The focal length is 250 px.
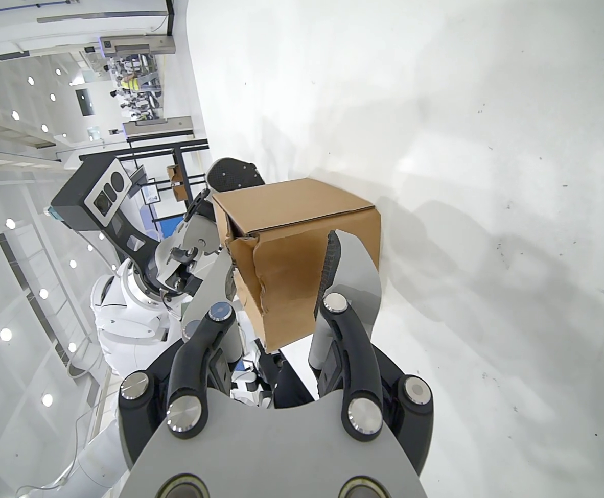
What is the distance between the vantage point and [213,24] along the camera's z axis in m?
0.30

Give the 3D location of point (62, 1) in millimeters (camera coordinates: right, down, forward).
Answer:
(-2291, -2387, 1915)

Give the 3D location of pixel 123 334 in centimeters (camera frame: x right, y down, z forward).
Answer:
(-23.2, 11.1, 30.5)

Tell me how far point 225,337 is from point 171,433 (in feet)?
0.10

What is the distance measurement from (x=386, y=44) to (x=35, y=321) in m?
5.24

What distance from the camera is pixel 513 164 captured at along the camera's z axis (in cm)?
8.9

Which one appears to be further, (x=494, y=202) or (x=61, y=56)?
(x=61, y=56)

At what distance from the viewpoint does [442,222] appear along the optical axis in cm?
12.0

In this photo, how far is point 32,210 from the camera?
3.48m

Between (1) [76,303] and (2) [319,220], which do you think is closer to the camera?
(2) [319,220]

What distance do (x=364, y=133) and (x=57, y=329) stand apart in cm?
535.8

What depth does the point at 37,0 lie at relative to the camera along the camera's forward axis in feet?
5.95

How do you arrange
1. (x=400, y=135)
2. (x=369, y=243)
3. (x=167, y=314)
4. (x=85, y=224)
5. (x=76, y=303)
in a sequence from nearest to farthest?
(x=400, y=135) < (x=369, y=243) < (x=85, y=224) < (x=167, y=314) < (x=76, y=303)

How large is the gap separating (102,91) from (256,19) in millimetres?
5390

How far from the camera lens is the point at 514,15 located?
7.3 centimetres

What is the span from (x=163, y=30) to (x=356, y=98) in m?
3.74

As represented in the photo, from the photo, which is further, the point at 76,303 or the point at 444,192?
the point at 76,303

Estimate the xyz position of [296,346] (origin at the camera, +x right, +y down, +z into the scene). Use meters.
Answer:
(-0.013, 0.157, 0.400)

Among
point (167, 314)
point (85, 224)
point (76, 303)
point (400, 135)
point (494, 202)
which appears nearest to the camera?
point (494, 202)

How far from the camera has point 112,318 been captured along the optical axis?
0.930 feet

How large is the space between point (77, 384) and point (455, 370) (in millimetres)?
5594

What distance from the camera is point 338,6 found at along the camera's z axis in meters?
0.14

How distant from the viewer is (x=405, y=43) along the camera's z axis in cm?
11.0
